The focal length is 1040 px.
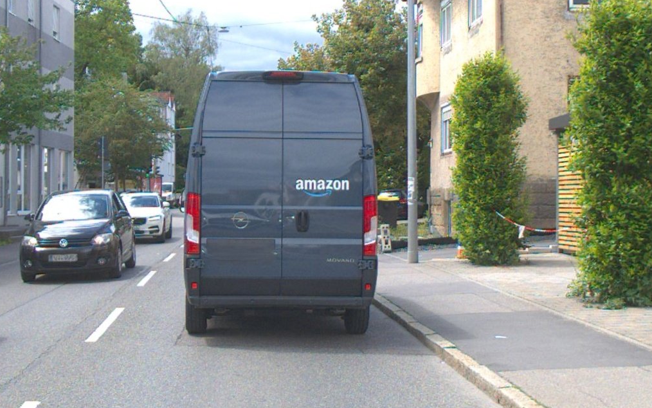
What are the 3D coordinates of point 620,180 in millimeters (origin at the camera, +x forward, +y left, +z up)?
(12735, -3537, 268)

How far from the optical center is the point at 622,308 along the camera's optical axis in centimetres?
1233

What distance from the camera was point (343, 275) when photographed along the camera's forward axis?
10515 mm

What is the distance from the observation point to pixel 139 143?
206 ft

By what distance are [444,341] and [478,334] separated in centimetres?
53

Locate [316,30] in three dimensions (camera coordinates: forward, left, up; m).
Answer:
(41.12, 0.39, 6.54)

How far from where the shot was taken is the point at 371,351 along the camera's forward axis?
10511mm

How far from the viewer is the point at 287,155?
10454mm

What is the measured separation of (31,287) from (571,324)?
9574 millimetres

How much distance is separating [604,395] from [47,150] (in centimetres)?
3753

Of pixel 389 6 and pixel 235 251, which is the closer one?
pixel 235 251

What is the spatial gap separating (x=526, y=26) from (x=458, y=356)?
61.2 feet

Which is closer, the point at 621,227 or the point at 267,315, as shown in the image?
the point at 267,315

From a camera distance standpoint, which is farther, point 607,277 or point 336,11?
point 336,11

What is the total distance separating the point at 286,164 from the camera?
10423 millimetres

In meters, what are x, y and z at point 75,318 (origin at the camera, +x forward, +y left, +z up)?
(12.66, 3.09, -1.34)

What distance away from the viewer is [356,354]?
10.4 m

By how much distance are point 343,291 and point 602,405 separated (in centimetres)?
373

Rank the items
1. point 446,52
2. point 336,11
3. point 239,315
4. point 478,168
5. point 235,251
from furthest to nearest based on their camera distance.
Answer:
point 336,11
point 446,52
point 478,168
point 239,315
point 235,251

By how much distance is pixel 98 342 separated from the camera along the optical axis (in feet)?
34.8

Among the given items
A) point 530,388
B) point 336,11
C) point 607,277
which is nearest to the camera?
point 530,388

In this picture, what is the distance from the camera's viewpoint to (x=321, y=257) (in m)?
10.4

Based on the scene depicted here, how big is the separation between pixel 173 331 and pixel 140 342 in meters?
1.16
